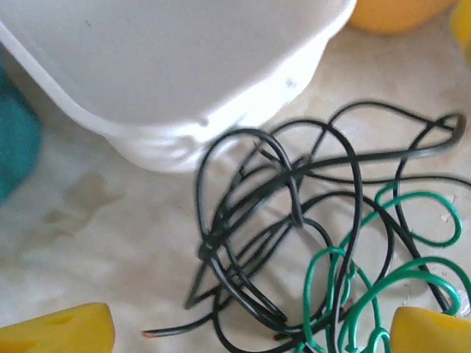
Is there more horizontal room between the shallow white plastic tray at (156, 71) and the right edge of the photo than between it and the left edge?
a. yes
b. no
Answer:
a. yes
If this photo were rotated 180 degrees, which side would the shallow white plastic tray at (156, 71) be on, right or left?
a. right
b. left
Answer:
a. right
